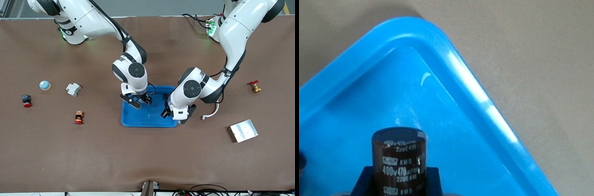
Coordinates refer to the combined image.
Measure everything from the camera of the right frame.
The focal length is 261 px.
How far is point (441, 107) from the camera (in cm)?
22.7
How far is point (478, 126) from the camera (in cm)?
23.3
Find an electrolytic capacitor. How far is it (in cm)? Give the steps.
Position in the image: (399, 174)
Edge pixels: (374, 176), (426, 176)
Size in the image = 426 - 374 = 52 px
Actual size: about 2.7 cm
Depth = focal length * actual size / size in the image = 261 * 2.7 / 52 = 13.6 cm
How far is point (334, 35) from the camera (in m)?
0.200
